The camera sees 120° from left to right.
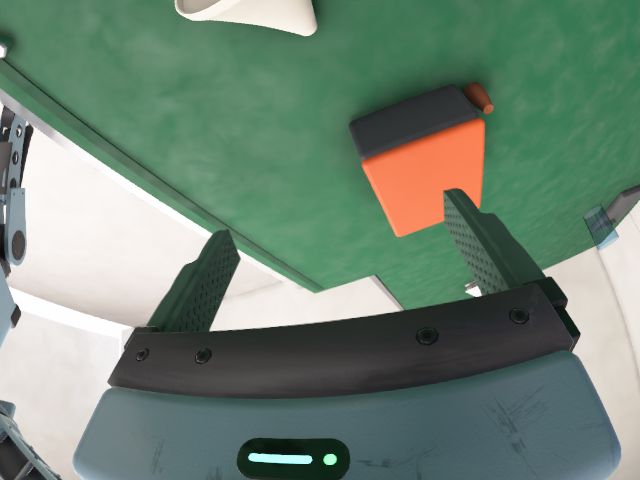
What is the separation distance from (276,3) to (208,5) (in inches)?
2.03

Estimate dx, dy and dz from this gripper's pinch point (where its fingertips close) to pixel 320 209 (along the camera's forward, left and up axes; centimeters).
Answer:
(26.5, 0.7, 3.5)

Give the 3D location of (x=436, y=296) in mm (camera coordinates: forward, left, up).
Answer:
(1267, -516, -250)

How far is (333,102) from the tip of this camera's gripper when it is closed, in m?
0.166

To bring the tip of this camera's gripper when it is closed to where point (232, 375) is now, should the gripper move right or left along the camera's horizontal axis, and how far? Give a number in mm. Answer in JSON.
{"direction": "left", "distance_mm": 26}

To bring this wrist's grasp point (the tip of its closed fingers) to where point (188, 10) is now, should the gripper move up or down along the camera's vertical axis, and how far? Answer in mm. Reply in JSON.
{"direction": "up", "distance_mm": 129}

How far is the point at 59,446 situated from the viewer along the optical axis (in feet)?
7.421

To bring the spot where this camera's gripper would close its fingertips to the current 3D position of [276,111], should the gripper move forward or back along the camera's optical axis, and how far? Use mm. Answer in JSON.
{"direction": "forward", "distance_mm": 111}

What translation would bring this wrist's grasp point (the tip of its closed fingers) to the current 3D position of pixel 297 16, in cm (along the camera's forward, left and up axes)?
(0.4, 2.2, 13.4)

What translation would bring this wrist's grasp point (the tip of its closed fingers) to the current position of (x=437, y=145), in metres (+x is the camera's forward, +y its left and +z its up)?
(0.091, -0.095, 0.075)

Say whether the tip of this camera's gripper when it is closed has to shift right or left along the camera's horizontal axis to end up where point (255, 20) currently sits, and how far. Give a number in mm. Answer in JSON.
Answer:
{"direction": "left", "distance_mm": 45}

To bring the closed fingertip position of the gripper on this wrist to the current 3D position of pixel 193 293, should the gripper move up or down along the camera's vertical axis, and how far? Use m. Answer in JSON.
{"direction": "down", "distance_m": 0.029}

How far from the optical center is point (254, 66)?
0.218 m

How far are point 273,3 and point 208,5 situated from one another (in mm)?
51

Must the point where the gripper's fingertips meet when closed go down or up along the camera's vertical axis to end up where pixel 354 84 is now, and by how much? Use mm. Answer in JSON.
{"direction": "up", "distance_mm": 134}

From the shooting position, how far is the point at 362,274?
2.168ft

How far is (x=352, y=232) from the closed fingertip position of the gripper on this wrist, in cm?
33.9

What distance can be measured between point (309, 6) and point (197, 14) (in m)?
0.078

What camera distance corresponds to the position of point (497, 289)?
0.086m

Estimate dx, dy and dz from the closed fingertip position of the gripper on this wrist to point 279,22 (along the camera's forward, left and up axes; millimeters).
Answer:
(2, 33, 128)
